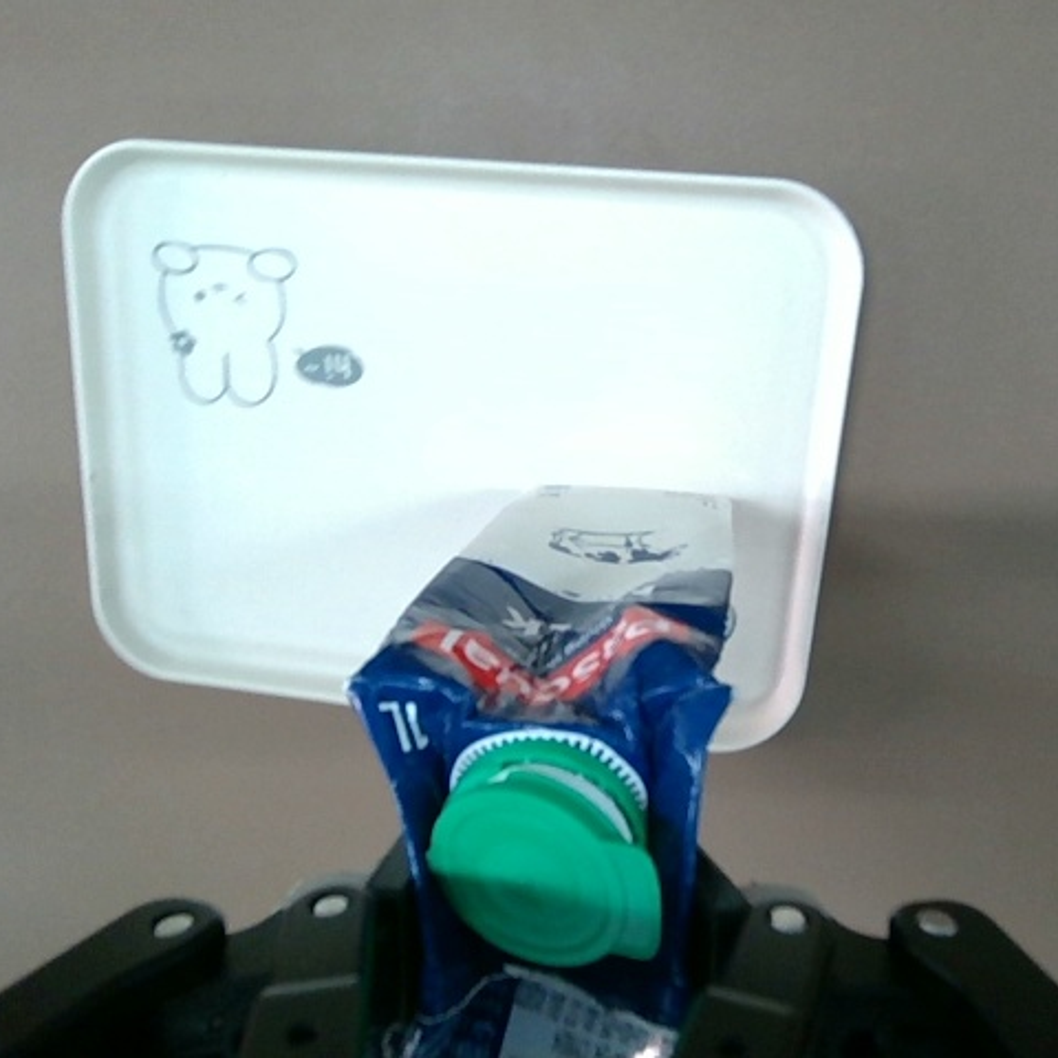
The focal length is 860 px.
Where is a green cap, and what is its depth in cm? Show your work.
Position in the image: (536, 858)
Endpoints: (528, 731), (554, 965)
Size in pixels = √((554 - 528)² + (965 - 731)²) = 235 px
Physical size ≈ 3.3 cm
Distance = focal length · physical size / size in pixels = 860 · 3.3 / 235 = 12.1 cm
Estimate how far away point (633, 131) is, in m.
0.311
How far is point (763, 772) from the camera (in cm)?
36.0
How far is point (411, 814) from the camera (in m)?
0.129
